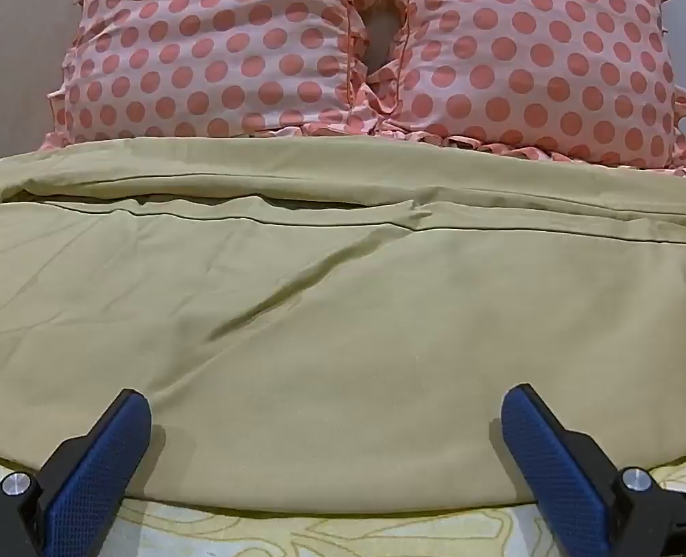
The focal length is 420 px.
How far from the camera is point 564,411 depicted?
10.9 centimetres

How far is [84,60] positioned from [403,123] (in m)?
0.439

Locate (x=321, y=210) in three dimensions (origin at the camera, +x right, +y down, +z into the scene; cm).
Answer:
(-1.3, -4.1, 24.9)

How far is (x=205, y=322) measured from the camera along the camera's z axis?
14.4 cm

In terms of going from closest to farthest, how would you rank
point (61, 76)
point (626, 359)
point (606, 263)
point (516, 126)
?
point (626, 359)
point (606, 263)
point (516, 126)
point (61, 76)

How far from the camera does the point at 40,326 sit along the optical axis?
0.138 meters

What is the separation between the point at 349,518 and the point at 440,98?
44.1 cm

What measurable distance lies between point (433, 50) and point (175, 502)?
1.606ft

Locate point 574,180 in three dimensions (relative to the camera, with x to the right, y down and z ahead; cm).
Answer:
(18.2, -7.6, 28.8)

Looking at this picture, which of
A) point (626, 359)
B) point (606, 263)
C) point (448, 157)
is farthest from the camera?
point (448, 157)

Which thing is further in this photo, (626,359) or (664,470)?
(626,359)

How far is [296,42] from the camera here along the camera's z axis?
43.7 cm

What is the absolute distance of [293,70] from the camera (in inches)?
17.33

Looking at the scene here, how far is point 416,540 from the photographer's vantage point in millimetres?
79

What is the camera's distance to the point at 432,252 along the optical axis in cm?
20.0

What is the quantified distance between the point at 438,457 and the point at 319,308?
0.077m

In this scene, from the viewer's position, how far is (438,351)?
0.449 ft

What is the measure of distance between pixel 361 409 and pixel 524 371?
5.5cm

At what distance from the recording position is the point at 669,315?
14.6 cm

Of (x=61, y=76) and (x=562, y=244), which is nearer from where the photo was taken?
(x=562, y=244)

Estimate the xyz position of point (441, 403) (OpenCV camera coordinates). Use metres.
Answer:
(0.028, 0.036, 0.116)

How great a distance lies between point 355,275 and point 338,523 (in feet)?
0.370

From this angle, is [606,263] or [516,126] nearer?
[606,263]
